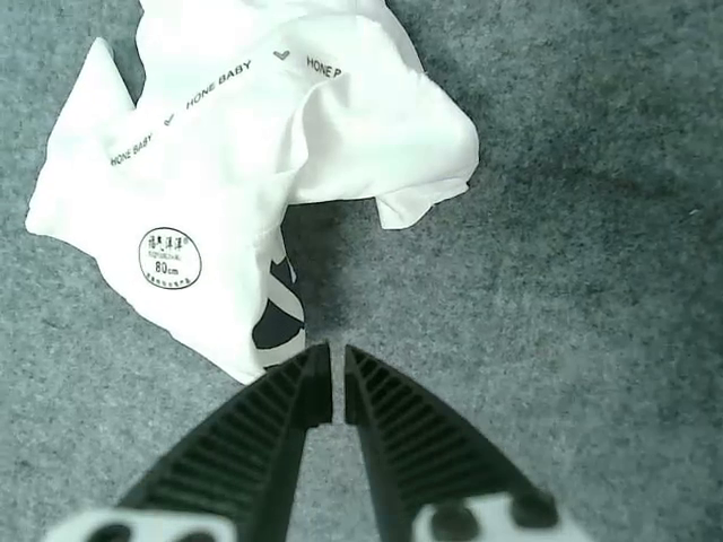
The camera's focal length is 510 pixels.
For this image, is the camera closer to the spot at (436, 298) or not, when compared with the spot at (430, 426)?
=> No
Depth order question: does the spot at (488, 173) come after the spot at (79, 309) going away from the camera?
=> No
Tell me by how much the spot at (171, 50) is farther from the camera than the spot at (505, 501). No need to be exact. Say it as you would aloud.
=> Fourteen centimetres
Work out how far the spot at (580, 444) is from the camera's viewpoint. No need to be exact. Say it as you would aloud.
=> Twenty-three centimetres
